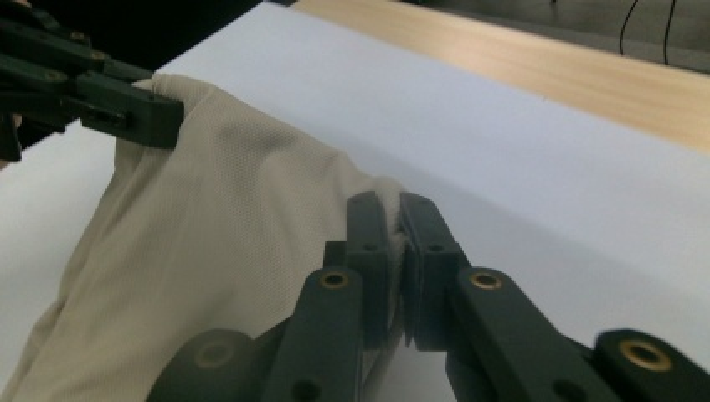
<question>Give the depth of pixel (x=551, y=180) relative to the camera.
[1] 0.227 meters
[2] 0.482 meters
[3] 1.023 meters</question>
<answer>[1]</answer>
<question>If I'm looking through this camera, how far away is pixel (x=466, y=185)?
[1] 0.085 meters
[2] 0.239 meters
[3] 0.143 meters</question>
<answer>[2]</answer>
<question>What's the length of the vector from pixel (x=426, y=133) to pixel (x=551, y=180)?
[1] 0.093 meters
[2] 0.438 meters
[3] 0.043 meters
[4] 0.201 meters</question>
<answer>[1]</answer>
